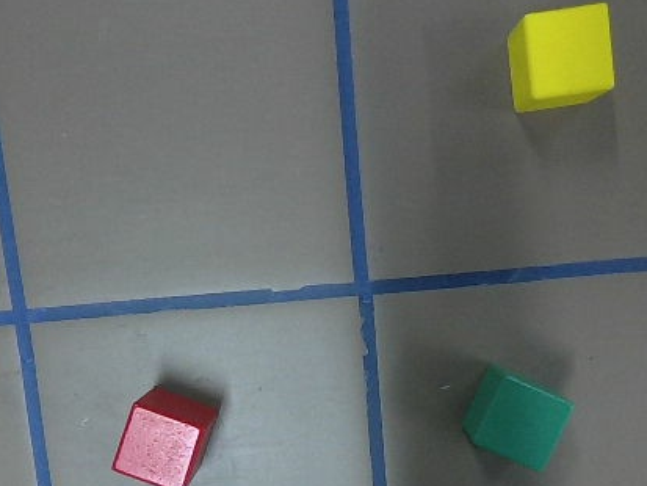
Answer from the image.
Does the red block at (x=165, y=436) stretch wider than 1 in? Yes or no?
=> yes
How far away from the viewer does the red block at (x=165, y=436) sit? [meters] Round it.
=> 0.47 m
